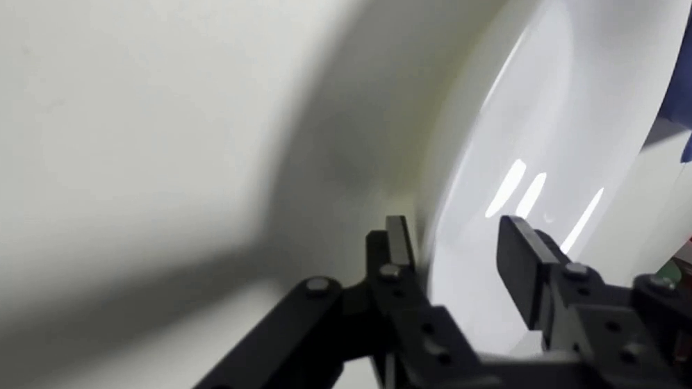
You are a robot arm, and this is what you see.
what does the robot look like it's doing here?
It seems to be gripping, or about to grip, the rim of a white dish.

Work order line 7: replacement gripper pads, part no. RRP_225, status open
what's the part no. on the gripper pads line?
RRP_225

Figure out the depth difference between the spot at (379, 201) and the closer spot at (94, 174)
Roughly is fine.
Depth difference is 3in.

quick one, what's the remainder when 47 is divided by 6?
5

How far is the white plate @ (563, 118) from the spot at (379, 201)? Roughly is fine.
Best guess: 5in.

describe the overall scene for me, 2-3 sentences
A close-up, slightly blurry wrist view of a glossy white dish, with black gripper jaws at the bottom of the frame. The dish is over a pale surface with a soft grey shadow to its left. Some blue material shows at the upper right edge, and there's unclear dark, red and green clutter at the lower right.

Which is the more distant of the white plate @ (563, 118) and the spot at (629, 261)?
The spot at (629, 261), I'd say.

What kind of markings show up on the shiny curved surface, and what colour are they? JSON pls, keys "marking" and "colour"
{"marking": "streaky light reflections", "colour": "white"}

